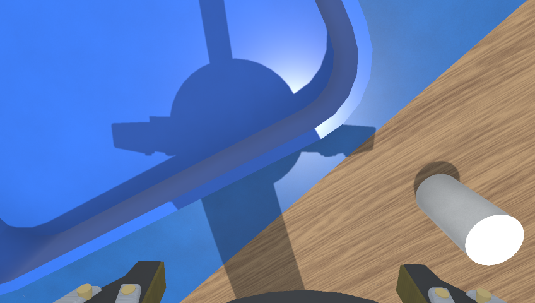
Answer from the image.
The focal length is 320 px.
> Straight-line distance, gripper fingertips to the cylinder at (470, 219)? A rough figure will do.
13 centimetres
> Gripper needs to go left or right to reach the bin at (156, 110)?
Left
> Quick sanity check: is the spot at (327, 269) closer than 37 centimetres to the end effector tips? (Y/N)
Y
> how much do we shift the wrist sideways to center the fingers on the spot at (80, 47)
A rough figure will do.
Left 13 centimetres
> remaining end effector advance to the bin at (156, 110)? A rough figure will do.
12 centimetres
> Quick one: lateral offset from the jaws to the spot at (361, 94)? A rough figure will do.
Right 4 centimetres
